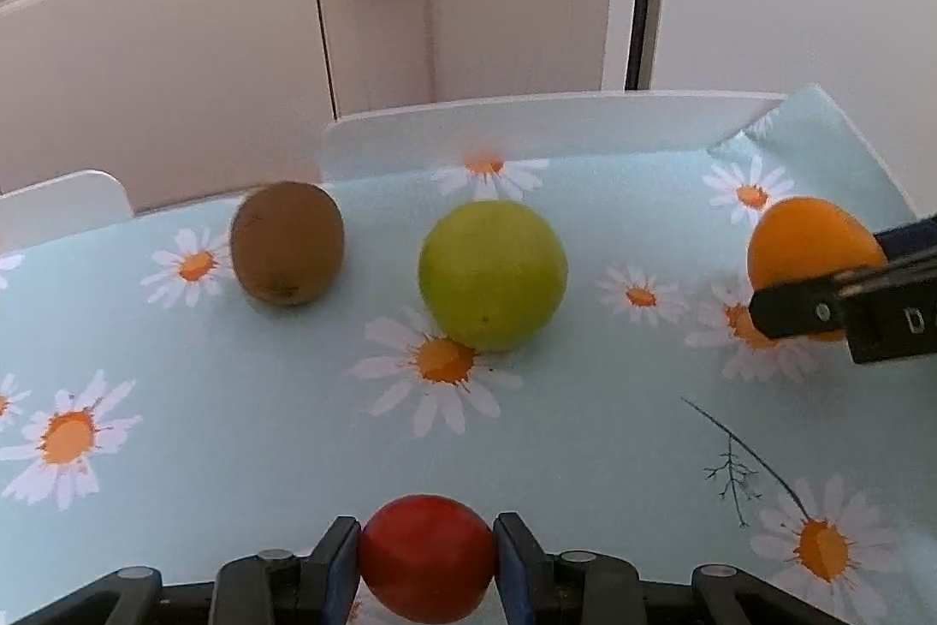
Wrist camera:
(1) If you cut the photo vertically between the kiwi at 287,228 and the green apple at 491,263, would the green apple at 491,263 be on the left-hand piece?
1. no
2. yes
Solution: 1. no
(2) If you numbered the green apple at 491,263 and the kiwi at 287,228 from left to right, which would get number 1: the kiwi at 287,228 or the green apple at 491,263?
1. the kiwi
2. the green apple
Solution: 1. the kiwi
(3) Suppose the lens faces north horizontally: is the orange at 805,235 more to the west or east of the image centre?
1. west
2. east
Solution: 2. east
